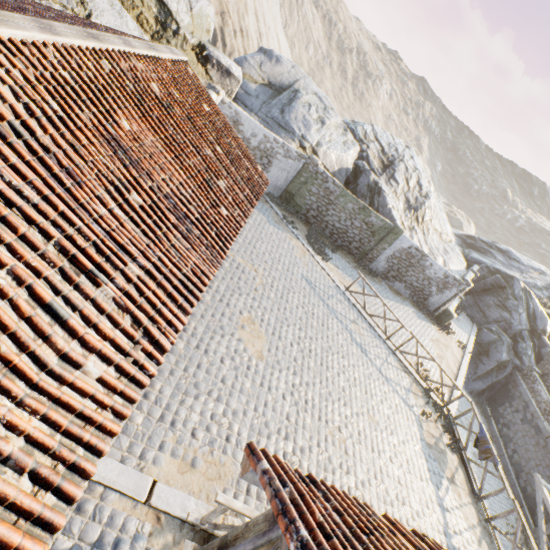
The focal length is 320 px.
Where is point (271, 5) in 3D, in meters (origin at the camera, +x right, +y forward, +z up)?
(-0.40, 45.69, 39.96)

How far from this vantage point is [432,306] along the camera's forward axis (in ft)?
67.9

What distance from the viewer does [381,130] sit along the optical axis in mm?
27430

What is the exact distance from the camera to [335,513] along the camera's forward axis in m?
3.48

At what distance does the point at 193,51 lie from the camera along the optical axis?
14560 millimetres

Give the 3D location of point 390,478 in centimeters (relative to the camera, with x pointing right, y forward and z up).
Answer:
(329, 923, -575)

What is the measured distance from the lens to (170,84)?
7554 mm

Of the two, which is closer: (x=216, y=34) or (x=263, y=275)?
(x=263, y=275)

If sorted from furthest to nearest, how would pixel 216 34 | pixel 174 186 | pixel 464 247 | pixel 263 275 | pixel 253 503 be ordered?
pixel 464 247
pixel 216 34
pixel 263 275
pixel 253 503
pixel 174 186

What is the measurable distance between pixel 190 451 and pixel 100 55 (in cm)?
757

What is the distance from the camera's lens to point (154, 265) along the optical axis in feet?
15.0

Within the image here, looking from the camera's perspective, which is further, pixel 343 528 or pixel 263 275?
pixel 263 275

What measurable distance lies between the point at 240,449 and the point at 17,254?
19.5 ft

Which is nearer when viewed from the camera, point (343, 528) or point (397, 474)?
point (343, 528)

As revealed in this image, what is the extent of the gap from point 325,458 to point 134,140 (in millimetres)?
8401

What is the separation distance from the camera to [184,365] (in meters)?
7.83

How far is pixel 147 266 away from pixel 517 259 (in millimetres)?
39276

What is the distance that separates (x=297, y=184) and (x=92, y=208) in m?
14.8

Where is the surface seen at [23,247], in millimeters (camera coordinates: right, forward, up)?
(-2482, 3287, 278)

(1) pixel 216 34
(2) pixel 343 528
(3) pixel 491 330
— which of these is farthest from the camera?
(1) pixel 216 34

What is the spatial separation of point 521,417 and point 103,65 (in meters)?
28.7

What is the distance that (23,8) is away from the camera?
20.0ft

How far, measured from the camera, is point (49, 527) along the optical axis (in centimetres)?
256
